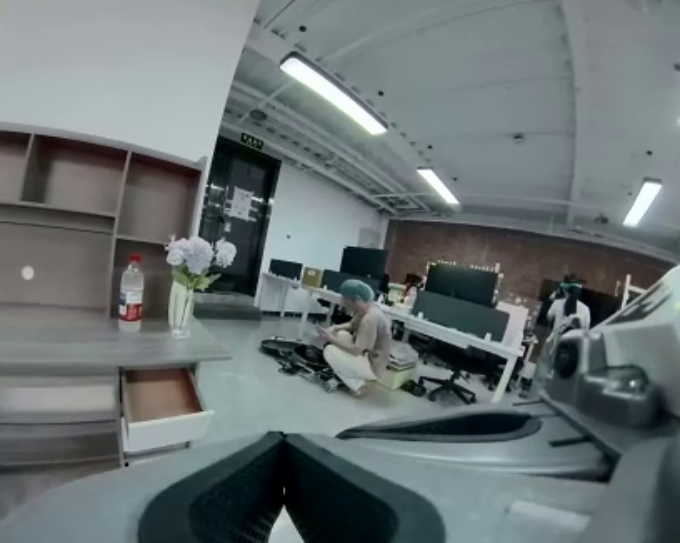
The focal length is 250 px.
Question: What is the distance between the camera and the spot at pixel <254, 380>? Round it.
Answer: It's roughly 181cm from the lens.

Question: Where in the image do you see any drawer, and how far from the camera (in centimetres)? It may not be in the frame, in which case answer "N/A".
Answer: <159, 402>, 47cm

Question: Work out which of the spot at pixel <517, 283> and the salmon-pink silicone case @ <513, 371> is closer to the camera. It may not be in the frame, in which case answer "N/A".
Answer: N/A

